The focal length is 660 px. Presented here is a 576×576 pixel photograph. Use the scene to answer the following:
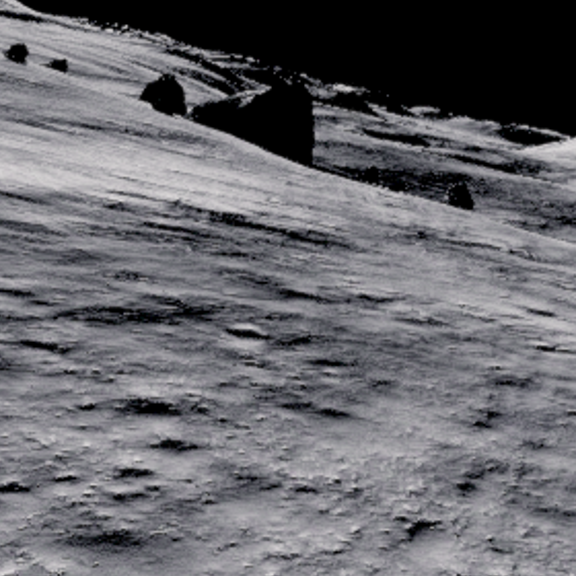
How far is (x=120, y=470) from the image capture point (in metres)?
8.62

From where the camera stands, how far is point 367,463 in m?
9.56

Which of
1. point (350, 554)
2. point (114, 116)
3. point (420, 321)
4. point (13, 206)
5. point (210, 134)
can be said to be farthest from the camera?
point (210, 134)

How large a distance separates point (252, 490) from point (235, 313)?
6175 millimetres

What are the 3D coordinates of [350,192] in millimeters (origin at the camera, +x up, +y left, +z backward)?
(5105, -3523, -34864)

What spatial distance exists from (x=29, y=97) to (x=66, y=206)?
25.7m

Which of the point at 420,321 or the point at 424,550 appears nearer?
the point at 424,550

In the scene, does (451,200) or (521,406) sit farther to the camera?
(451,200)

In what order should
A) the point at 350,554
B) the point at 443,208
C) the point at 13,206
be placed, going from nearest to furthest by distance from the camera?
1. the point at 350,554
2. the point at 13,206
3. the point at 443,208

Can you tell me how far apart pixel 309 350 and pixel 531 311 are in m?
9.41

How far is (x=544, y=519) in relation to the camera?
8867 mm

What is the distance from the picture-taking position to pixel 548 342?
1672cm

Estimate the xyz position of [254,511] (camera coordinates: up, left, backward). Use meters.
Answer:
(-2.58, 0.30, -8.20)

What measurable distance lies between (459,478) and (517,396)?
3969 mm

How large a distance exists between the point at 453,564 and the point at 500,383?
20.5ft

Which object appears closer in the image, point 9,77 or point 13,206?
point 13,206

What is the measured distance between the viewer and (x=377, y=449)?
32.8ft

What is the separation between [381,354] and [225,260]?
603 centimetres

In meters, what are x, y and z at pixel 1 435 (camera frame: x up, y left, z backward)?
(-1.71, 3.26, -8.96)

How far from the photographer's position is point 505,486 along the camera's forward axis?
9.53 m

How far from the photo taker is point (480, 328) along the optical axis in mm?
16784

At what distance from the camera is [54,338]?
38.6ft

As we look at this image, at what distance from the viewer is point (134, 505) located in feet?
26.4
